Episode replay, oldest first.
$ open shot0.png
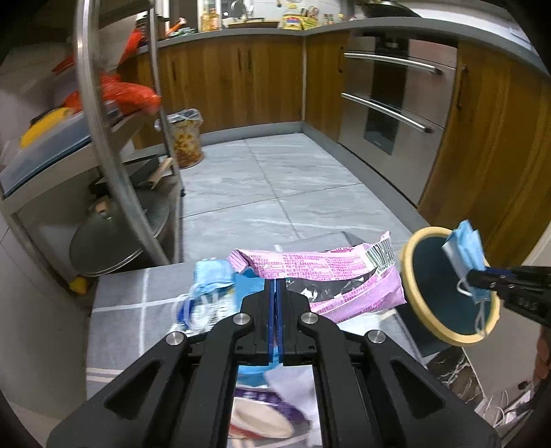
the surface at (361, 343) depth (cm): 6.7
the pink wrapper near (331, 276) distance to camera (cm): 11.9
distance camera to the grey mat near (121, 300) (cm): 28.9
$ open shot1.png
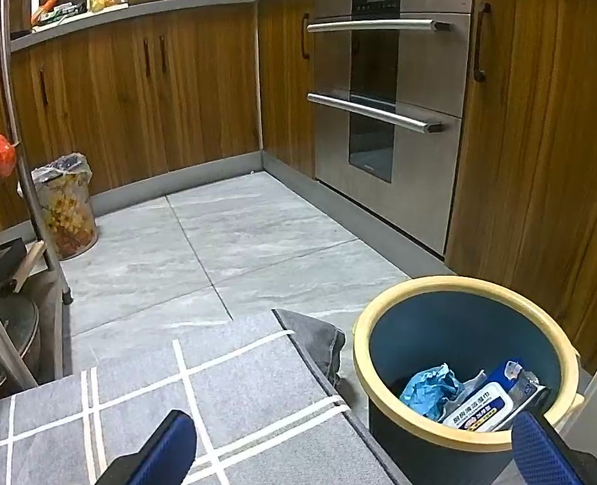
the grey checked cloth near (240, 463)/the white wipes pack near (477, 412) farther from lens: white wipes pack
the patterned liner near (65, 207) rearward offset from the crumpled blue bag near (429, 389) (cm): 64.7
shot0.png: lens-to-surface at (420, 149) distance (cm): 57.0
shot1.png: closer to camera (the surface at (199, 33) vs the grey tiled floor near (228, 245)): grey tiled floor near (228, 245)
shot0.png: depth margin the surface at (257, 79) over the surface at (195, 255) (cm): 47.6
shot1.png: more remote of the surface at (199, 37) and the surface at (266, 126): surface at (266, 126)
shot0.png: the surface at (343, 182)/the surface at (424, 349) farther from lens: surface at (343, 182)
